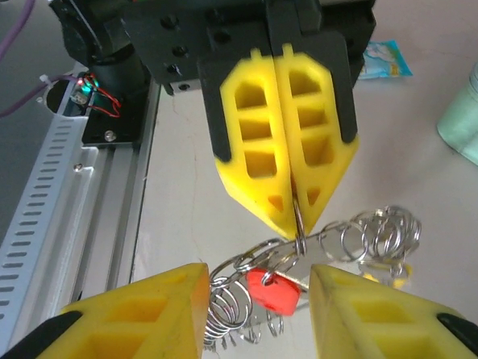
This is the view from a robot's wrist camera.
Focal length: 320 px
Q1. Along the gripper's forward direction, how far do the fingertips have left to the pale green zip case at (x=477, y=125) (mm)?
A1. 265

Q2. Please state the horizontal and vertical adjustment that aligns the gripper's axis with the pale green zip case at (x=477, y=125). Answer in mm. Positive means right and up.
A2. [242, -45]

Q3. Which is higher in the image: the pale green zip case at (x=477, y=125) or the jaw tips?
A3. The pale green zip case at (x=477, y=125)

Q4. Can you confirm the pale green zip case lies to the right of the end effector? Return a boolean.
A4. True

